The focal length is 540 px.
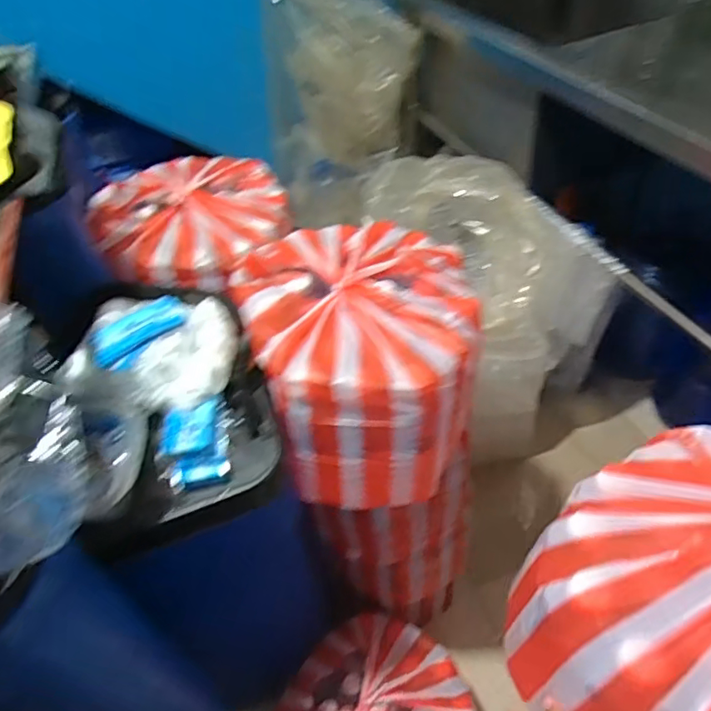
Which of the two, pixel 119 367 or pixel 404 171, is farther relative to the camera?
pixel 404 171

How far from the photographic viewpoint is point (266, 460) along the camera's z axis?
579 millimetres

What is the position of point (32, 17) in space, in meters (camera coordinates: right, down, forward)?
(-0.806, -0.845, 1.360)

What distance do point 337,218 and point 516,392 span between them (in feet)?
3.018

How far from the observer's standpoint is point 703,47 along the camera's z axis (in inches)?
46.96

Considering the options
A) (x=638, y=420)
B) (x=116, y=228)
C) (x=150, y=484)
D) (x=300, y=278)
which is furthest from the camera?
(x=638, y=420)

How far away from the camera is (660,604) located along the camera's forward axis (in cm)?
39.4

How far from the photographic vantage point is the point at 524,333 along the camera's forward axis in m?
1.171

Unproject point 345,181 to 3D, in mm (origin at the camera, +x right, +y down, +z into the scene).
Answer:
(-31, -567, 1778)

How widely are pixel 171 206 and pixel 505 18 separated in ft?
4.030

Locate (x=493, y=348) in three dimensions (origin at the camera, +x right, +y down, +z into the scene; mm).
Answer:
(300, -15, 1186)

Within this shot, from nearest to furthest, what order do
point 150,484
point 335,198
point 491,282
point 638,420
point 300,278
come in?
point 150,484 → point 300,278 → point 491,282 → point 638,420 → point 335,198

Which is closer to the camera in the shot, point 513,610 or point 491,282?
point 513,610

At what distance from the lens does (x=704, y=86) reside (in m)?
0.887

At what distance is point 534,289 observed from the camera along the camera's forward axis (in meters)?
1.122

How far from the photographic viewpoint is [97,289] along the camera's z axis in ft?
2.358

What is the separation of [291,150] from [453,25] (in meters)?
0.612

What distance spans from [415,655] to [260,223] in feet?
2.520

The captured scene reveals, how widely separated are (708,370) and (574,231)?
0.481m

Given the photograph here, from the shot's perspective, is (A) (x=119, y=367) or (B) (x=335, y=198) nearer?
(A) (x=119, y=367)

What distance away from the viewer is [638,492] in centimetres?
46.8

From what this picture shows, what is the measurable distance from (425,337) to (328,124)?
1.238 meters

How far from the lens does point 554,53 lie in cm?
106.4
